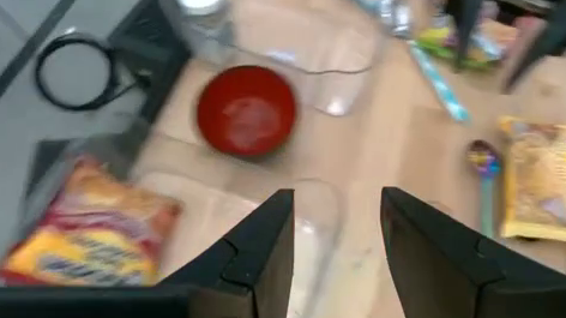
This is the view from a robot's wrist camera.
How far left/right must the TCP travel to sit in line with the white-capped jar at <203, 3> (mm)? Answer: left 115 millimetres
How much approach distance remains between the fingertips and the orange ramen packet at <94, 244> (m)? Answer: ~0.185 metres
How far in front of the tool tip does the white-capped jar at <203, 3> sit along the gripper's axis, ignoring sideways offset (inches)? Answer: ~13.7 inches
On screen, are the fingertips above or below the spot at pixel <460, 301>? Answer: above
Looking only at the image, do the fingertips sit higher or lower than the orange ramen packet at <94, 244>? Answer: higher
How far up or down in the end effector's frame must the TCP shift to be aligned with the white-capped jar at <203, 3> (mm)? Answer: up 44 millimetres
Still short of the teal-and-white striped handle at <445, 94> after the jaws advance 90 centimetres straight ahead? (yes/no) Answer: no
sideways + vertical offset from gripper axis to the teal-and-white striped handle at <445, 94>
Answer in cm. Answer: right 17.1 centimetres and down 6.4 centimetres
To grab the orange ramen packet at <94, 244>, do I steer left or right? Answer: left
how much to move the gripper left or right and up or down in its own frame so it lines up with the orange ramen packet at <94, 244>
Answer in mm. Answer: left 188 millimetres and down 150 millimetres
